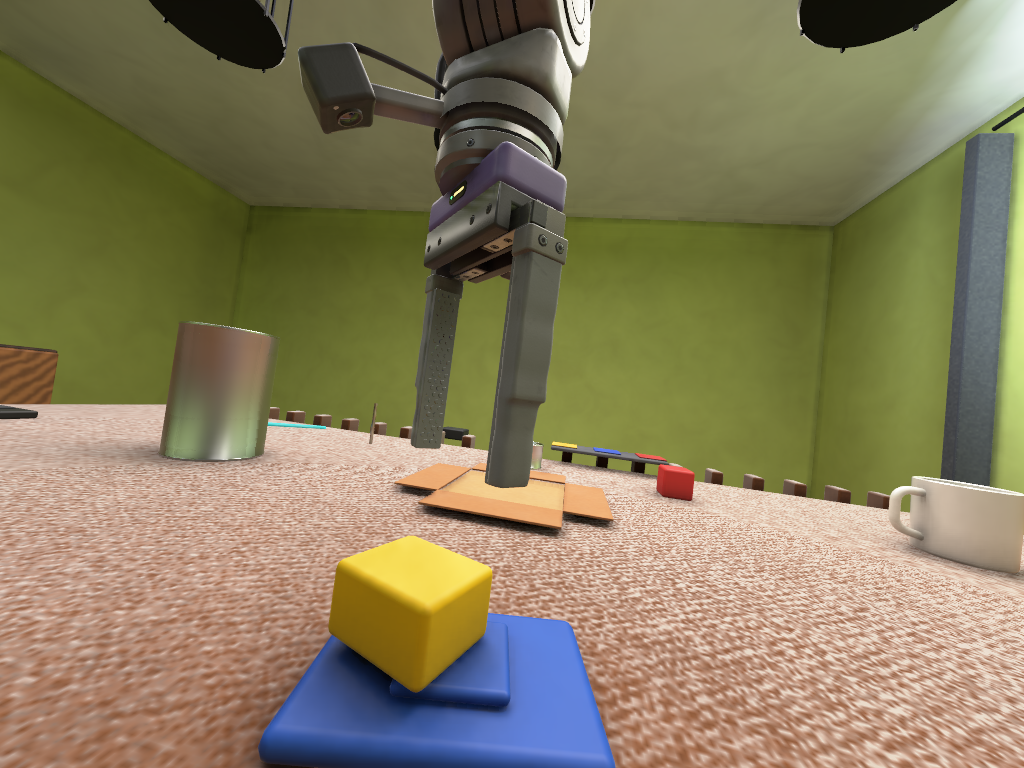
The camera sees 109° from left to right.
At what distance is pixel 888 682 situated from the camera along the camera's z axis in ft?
0.700

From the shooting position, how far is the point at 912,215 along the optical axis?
9.091ft

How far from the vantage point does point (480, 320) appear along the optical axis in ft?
13.758

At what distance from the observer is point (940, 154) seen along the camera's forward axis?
2600 millimetres

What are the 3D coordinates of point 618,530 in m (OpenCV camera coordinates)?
(0.124, 0.171, 0.425)

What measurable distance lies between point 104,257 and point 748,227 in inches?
247.36

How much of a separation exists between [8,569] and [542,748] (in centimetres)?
32.6

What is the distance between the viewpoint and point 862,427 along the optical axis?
3014 mm

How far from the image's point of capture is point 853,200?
10.590 feet

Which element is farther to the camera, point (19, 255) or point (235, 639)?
point (19, 255)

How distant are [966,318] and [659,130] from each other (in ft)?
7.316

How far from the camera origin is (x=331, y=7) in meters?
2.089

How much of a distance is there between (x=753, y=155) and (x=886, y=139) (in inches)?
31.07

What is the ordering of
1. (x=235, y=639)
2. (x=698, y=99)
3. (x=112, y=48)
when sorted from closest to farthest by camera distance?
1. (x=235, y=639)
2. (x=698, y=99)
3. (x=112, y=48)

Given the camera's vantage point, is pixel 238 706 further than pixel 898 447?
No

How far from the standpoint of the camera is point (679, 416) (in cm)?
378.9

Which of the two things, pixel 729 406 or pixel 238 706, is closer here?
pixel 238 706

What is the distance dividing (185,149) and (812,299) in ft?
21.278

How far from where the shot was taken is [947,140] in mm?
2484

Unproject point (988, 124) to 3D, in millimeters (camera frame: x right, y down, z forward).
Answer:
(3002, -1635, 2299)

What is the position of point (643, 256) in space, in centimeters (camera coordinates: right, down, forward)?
(141.9, -137.6, 393.9)

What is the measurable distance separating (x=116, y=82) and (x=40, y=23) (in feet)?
1.485

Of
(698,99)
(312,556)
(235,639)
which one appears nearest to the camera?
(235,639)
